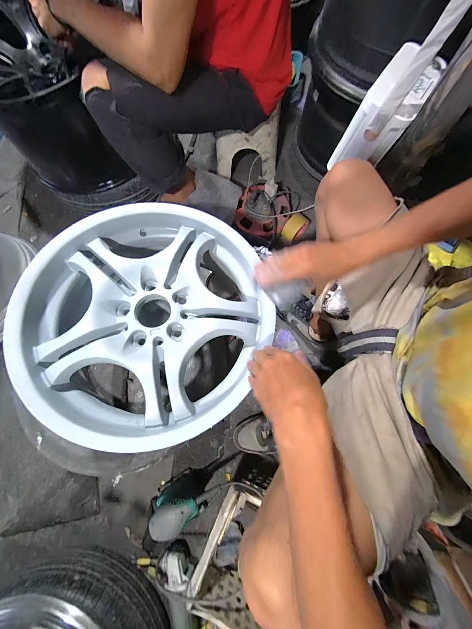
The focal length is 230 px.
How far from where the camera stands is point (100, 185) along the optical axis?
0.783 meters

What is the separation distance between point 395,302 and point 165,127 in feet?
2.204

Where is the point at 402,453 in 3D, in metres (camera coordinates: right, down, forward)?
(0.239, 0.199, 0.326)

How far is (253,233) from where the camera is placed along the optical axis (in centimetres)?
79.3

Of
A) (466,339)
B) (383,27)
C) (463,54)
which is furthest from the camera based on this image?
(383,27)

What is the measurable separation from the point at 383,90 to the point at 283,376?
540 mm

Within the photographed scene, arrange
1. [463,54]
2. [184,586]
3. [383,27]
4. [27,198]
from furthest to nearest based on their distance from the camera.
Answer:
[27,198]
[184,586]
[383,27]
[463,54]

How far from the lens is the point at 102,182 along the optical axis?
0.787m

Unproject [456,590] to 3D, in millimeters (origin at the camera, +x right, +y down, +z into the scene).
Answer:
(426, 535, 441)

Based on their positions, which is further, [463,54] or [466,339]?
[463,54]

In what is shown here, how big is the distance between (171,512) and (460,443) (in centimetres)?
60.8

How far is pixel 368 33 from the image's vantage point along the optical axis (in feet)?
1.759

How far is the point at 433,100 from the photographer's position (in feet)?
1.384

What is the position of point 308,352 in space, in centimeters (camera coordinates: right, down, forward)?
(24.1, 12.6, 75.9)

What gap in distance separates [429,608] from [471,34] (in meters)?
1.057

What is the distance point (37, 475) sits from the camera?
26.66 inches

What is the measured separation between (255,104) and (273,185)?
0.207 meters

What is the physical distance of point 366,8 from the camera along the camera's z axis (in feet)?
1.666

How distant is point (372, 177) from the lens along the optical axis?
421mm

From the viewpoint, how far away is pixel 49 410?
34.8 cm

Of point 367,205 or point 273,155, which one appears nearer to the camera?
point 367,205

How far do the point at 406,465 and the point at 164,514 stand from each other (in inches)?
21.51

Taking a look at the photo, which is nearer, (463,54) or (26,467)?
(463,54)
